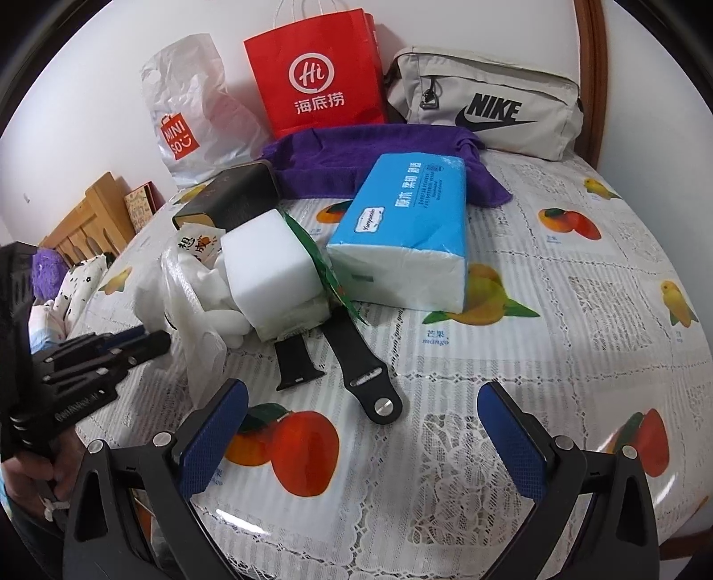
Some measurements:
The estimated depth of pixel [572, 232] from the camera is 0.223 m.
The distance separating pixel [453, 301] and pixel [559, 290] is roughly 0.101 m.
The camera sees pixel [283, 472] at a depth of 0.133 m.
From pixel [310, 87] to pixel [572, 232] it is 0.481 m.
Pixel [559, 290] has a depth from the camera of 0.183 m.
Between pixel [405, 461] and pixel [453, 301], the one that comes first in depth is pixel [405, 461].
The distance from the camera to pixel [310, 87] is 0.382 m.
